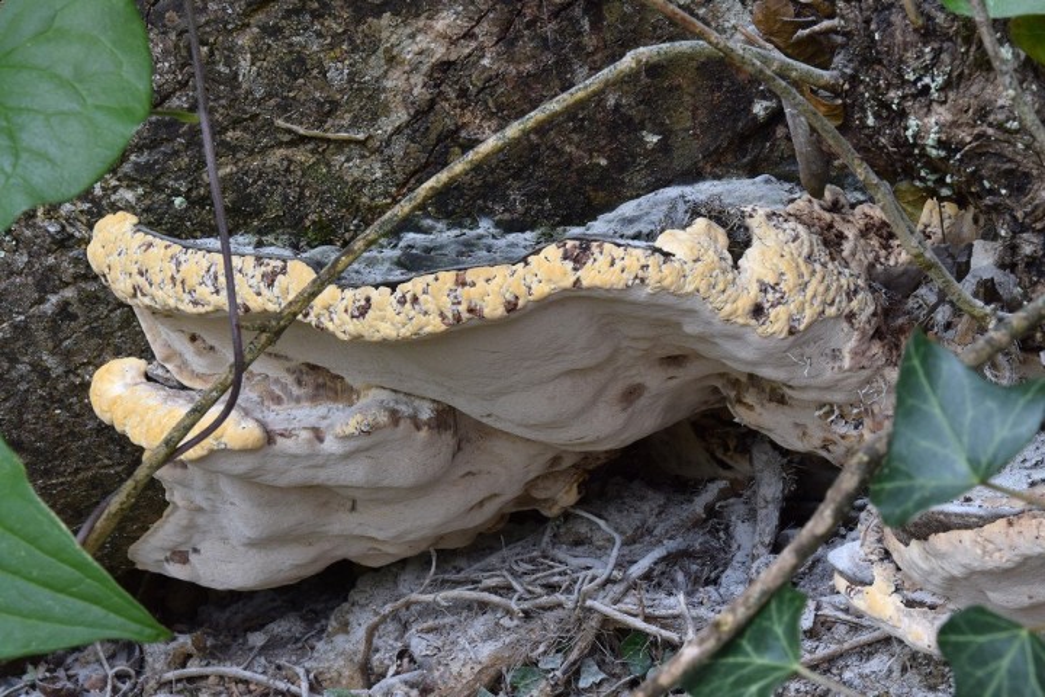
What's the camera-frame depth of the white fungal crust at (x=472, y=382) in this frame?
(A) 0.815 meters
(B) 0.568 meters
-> (B) 0.568 meters
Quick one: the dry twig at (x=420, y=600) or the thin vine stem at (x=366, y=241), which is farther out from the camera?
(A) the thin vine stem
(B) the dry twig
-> (B) the dry twig
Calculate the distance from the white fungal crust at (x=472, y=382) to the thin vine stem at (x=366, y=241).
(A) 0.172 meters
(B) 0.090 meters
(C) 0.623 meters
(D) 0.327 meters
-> (B) 0.090 meters
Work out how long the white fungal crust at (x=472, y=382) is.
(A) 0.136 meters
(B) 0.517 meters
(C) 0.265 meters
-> (C) 0.265 meters
